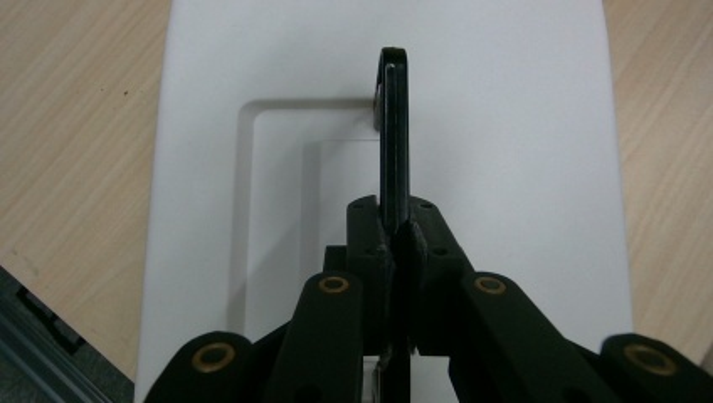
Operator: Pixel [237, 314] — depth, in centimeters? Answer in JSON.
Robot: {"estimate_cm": 12.3}
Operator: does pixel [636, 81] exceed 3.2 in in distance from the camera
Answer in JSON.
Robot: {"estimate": true}
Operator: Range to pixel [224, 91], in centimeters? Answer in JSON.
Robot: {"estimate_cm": 13.8}
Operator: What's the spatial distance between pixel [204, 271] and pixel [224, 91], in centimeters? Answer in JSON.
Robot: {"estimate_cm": 6.7}
